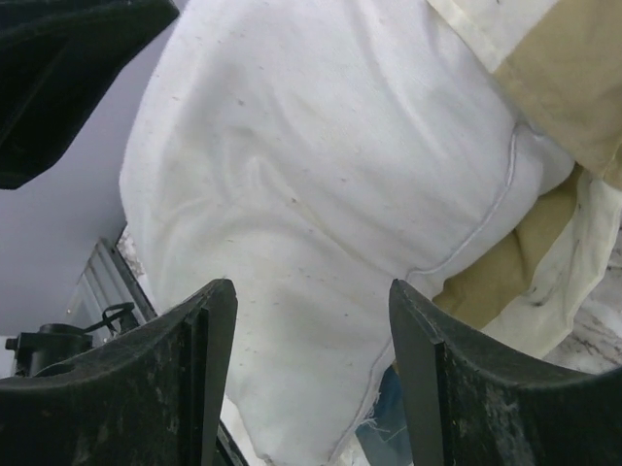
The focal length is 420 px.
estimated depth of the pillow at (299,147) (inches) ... 7
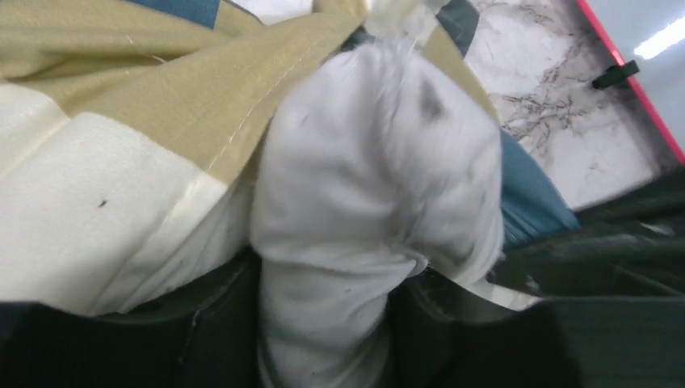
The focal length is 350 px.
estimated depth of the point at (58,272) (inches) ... 4
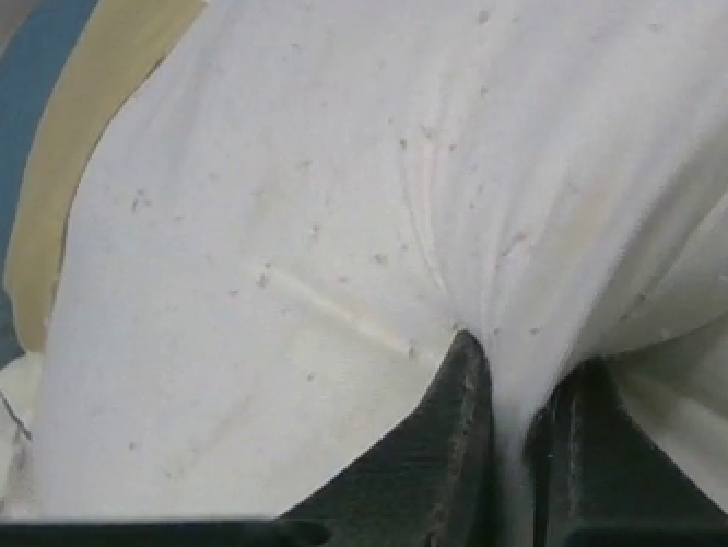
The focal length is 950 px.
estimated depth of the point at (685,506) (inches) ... 3
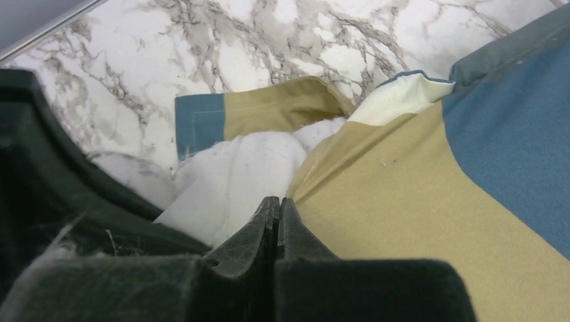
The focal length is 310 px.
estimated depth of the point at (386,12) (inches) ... 15
